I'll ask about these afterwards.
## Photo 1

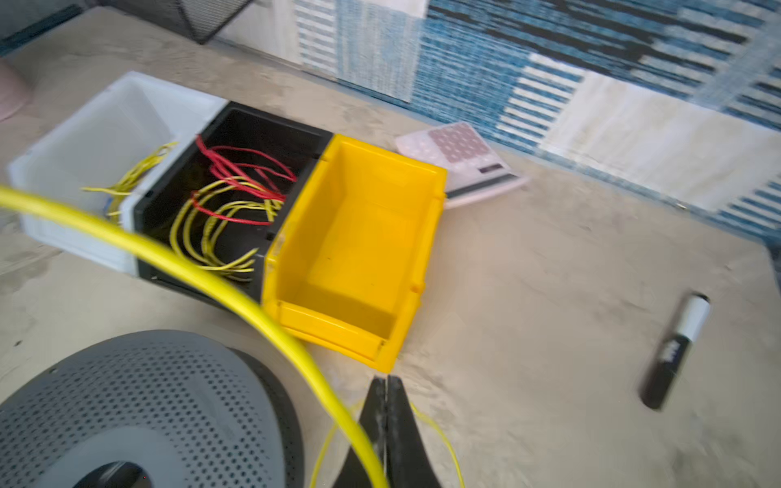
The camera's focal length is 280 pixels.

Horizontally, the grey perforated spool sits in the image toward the left.
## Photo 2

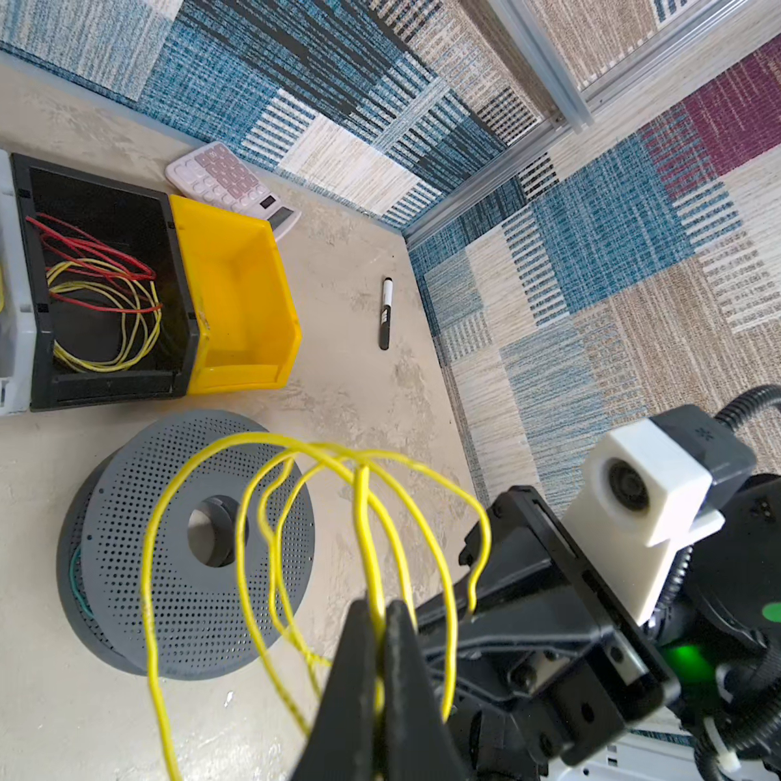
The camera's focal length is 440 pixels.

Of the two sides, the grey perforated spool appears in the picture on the left.
